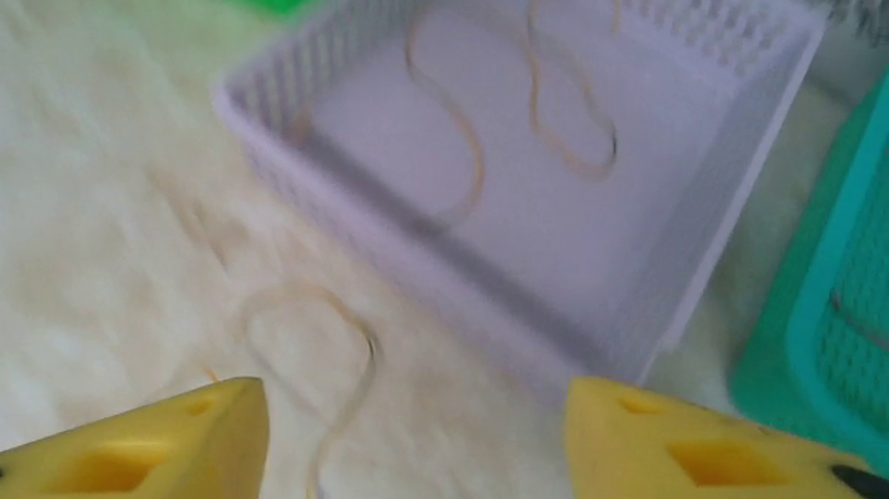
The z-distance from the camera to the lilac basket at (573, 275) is 14in.
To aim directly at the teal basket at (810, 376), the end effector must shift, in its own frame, down.
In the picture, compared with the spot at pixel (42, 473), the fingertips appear higher.
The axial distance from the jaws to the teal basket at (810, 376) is 5in.
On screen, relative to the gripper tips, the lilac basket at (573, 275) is higher.
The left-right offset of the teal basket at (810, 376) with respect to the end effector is 7in to the right.
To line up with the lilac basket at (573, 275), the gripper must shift right.
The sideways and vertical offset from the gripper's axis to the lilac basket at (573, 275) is 4in to the right and 5in down.
